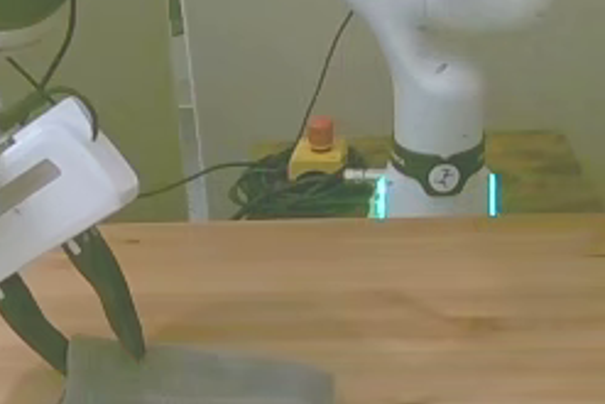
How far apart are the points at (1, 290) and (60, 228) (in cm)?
8.2
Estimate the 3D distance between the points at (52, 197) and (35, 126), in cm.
4.9
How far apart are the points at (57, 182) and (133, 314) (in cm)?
11.1
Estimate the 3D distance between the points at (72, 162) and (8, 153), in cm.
4.7
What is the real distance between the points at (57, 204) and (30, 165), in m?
0.031
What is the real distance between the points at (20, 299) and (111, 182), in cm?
14.0
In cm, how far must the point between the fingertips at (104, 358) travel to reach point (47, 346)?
4.4
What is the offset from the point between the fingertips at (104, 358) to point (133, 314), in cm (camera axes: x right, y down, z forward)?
2.6, -3.3, -2.3
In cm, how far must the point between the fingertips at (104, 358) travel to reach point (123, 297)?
5.8
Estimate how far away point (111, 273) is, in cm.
68.5
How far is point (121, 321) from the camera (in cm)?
68.9
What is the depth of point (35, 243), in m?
0.673
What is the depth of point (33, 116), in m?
0.648
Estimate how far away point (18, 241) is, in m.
0.676
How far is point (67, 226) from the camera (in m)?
0.660
